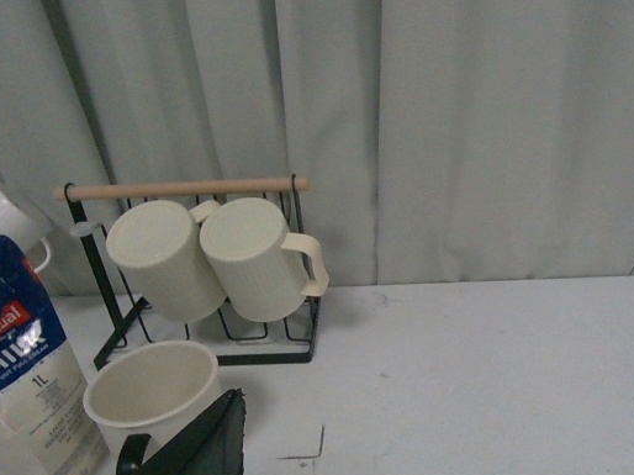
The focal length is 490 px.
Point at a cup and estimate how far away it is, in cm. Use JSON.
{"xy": [249, 244], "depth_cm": 41.4}
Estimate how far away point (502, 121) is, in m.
0.514
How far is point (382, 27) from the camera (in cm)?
45.0
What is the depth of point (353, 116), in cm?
50.4
